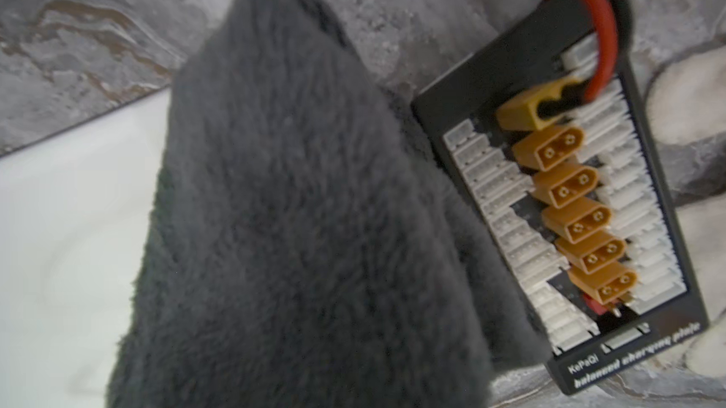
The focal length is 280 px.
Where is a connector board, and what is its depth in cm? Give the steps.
Pixel: (549, 201)
Opposite edges: (495, 39), (660, 351)
Size in pixels = sqrt((660 - 495)**2 + (351 - 39)**2) = 353 px
True size ~ 13.5 cm
Distance from the camera = focal length * true size / size in pixels = 280 * 13.5 / 353 = 10.7 cm
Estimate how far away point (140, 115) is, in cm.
10.8
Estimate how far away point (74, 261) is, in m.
0.123
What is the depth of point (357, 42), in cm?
10.4
